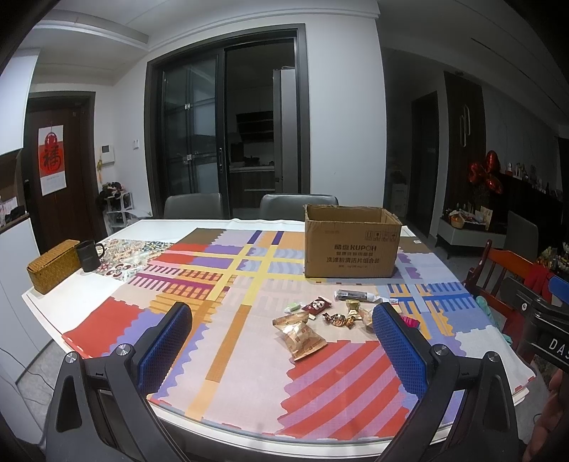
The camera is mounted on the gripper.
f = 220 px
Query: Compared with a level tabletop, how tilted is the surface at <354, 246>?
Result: 88 degrees.
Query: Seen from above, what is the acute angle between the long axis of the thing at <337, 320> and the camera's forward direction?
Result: 78 degrees.
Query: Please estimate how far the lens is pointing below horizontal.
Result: 21 degrees.
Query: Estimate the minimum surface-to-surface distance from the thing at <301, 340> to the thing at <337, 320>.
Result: 0.038 meters.
